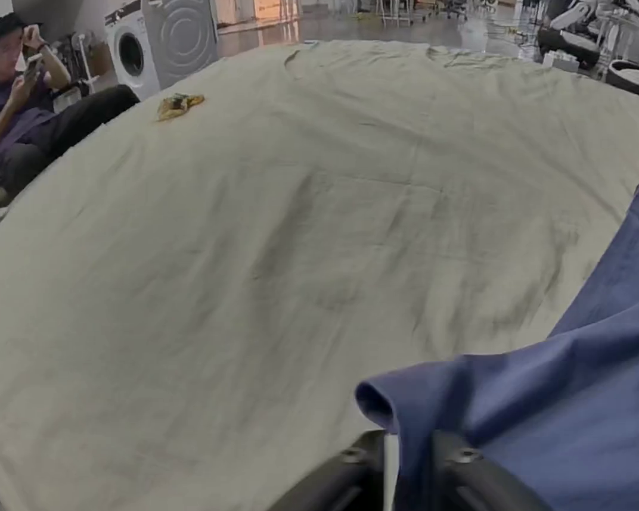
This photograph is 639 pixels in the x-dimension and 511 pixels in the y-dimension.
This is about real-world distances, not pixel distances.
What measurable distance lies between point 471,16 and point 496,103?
20.352 feet

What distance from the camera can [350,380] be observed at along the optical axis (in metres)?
0.185

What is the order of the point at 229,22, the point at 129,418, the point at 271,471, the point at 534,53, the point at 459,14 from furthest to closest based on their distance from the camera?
the point at 229,22 > the point at 459,14 > the point at 534,53 > the point at 129,418 > the point at 271,471

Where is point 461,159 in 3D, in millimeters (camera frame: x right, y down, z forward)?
(150, -108, 339)

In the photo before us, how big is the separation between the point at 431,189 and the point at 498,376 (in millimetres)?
200

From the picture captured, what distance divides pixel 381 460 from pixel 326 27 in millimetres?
5416

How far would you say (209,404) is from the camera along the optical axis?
190mm

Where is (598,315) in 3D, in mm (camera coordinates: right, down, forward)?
(187, 38, 172)

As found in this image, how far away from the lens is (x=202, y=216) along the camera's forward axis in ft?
1.072

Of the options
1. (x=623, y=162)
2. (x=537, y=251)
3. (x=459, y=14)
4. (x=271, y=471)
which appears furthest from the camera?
(x=459, y=14)

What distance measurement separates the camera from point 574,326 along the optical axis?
0.172 meters

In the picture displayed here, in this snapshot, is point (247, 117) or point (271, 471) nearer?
point (271, 471)

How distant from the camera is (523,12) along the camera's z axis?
14.451 ft

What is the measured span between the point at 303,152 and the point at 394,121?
13.4cm

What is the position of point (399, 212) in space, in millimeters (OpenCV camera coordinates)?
(67, -38, 286)

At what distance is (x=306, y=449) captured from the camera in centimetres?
16.1

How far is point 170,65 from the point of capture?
6.458ft

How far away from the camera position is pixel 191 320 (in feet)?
0.780

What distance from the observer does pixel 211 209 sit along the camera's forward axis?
332mm

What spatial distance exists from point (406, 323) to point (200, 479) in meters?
0.157

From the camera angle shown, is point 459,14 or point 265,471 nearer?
point 265,471

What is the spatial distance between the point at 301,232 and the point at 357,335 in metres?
0.110

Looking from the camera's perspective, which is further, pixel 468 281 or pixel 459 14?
pixel 459 14
